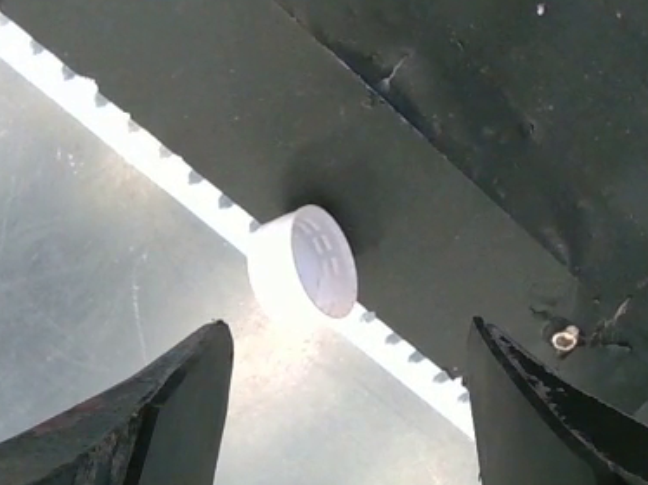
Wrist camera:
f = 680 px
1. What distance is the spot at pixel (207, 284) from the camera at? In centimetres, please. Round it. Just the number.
22
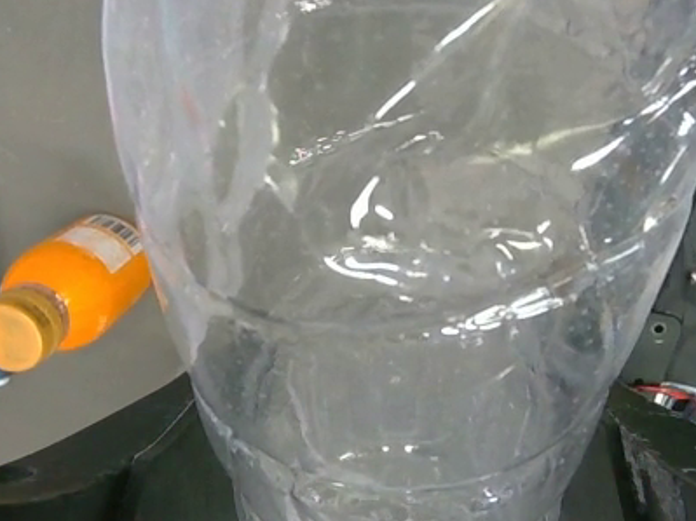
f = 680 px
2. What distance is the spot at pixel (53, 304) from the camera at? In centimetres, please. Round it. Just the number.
37
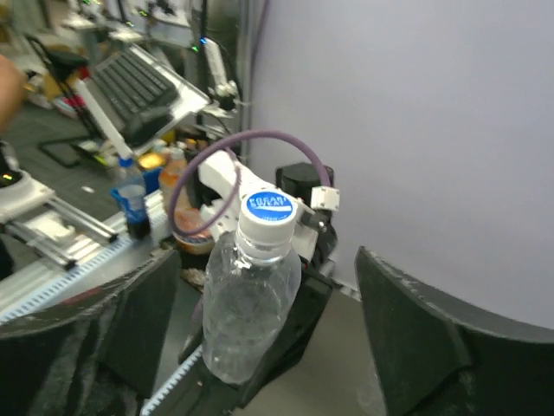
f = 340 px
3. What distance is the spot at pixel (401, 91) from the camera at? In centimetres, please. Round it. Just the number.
60
